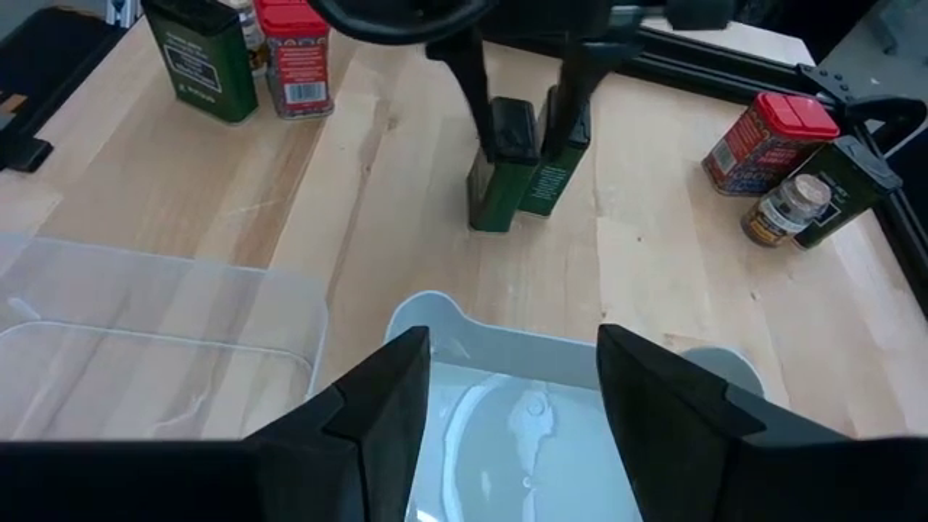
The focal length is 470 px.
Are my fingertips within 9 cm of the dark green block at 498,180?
no
